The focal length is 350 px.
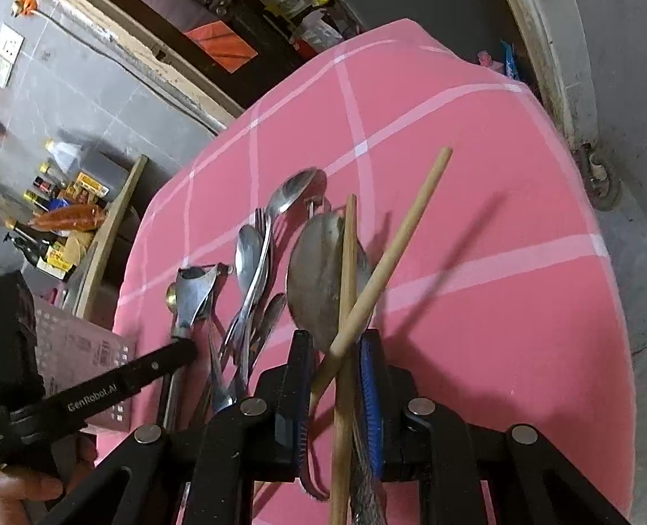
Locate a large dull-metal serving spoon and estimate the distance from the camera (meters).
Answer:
[319, 273], 0.143 meters

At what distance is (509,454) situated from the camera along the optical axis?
6.2 cm

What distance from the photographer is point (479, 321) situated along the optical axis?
0.111 meters

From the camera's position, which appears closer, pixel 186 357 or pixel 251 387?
pixel 251 387

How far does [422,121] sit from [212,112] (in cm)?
66.5

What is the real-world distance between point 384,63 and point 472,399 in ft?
0.706

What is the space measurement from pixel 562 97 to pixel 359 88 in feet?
2.437

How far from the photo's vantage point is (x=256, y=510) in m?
0.140

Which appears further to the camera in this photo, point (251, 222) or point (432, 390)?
point (251, 222)

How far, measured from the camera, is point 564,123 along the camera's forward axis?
688 mm

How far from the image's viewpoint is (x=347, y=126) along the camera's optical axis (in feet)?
0.701

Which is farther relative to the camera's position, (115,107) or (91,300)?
(115,107)

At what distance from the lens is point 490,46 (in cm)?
85.4

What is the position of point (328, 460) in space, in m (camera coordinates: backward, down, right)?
(-0.125, 0.082, 0.002)

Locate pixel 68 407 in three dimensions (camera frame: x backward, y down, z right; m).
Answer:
(-0.124, 0.072, -0.125)

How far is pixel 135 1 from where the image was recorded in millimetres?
520

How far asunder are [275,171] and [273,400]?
0.199 metres

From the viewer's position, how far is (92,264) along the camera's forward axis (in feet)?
2.061
